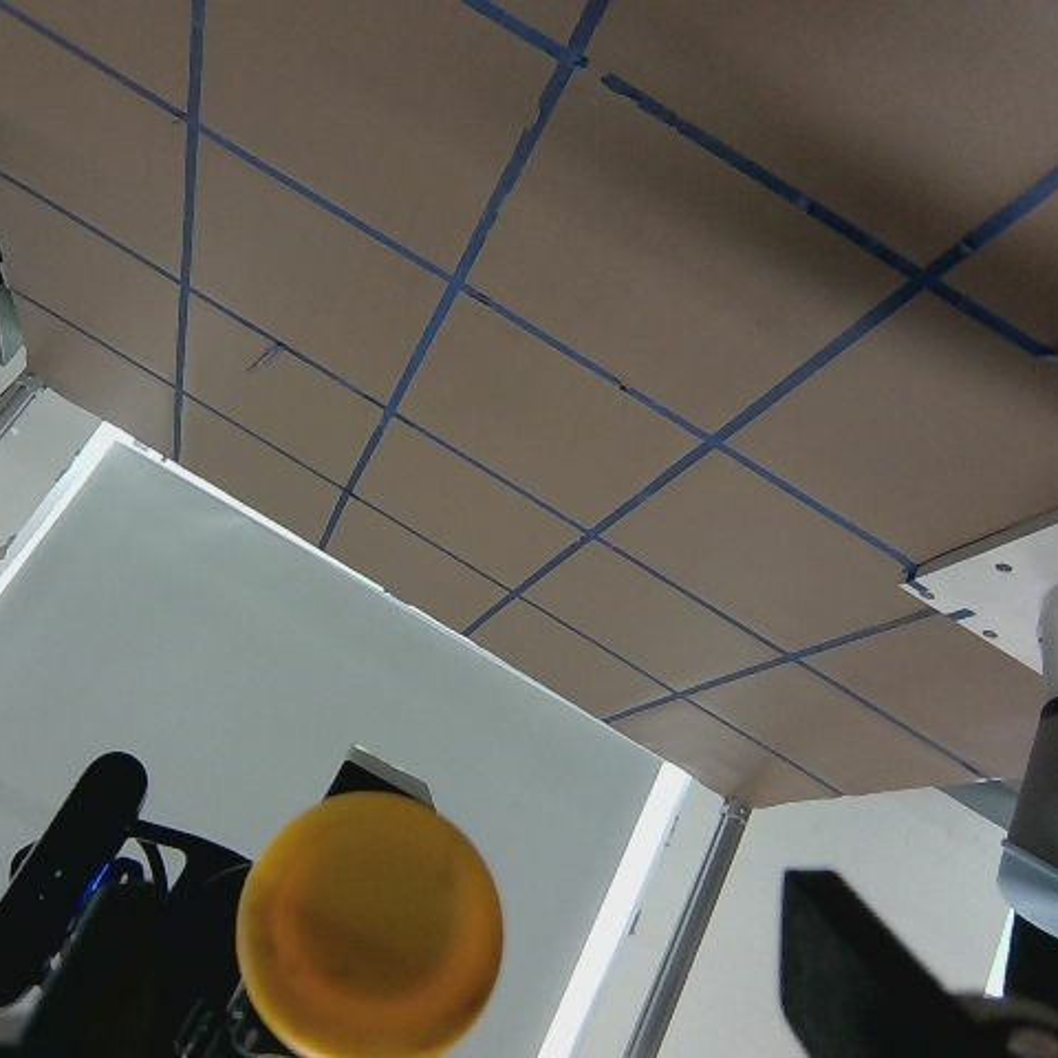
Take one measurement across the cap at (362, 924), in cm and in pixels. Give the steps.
Real size ~ 4.1 cm
Edges: (236, 924), (503, 924)
Apparent size = 503 - 236 = 267 px
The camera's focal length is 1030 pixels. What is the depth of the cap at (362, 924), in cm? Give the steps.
Depth = focal length * real size / apparent size = 1030 * 4.1 / 267 = 15.8 cm
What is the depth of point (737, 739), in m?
1.30
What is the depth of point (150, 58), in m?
0.76
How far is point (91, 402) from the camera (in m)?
1.42
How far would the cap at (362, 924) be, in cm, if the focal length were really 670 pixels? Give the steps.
Depth = focal length * real size / apparent size = 670 * 4.1 / 267 = 10.3 cm
